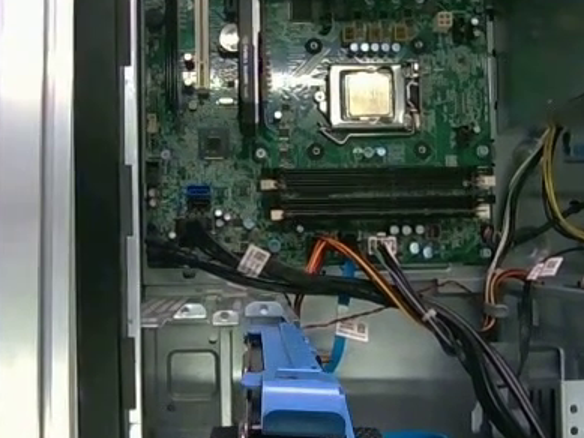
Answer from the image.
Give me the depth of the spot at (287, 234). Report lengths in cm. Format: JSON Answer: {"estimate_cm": 41.5}
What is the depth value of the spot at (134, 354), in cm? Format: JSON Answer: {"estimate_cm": 26.1}
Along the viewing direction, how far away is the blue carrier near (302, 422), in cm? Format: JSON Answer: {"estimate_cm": 12.5}
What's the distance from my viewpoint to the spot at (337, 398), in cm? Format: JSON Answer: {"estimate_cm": 12.9}
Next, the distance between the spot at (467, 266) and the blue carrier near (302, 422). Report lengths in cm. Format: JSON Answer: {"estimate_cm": 33.2}
